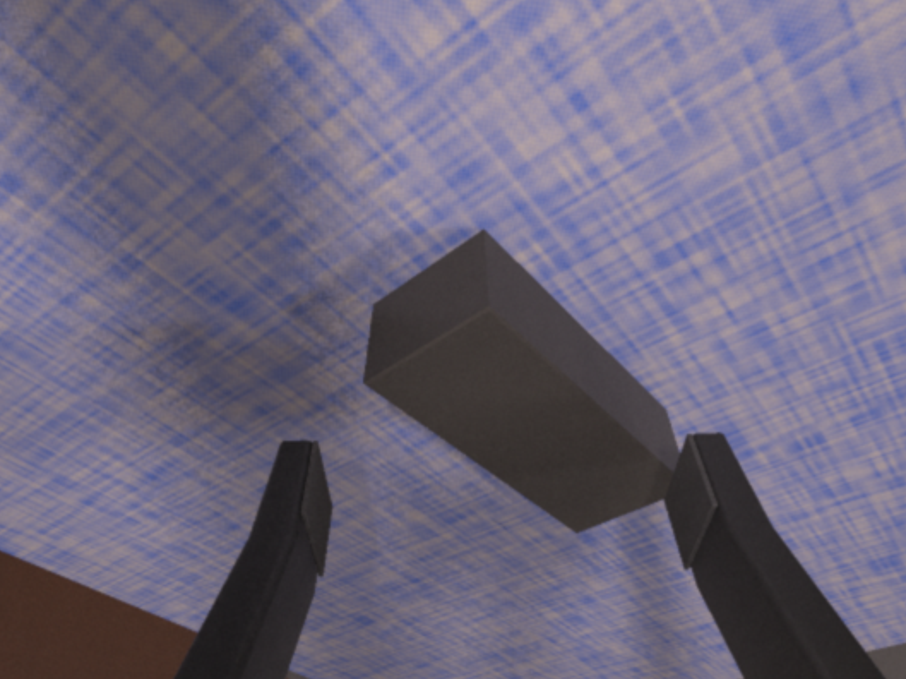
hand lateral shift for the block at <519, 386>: Right by 0.4 cm.
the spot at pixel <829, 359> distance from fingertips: 9.1 cm.
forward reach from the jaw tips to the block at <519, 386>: 1.1 cm.
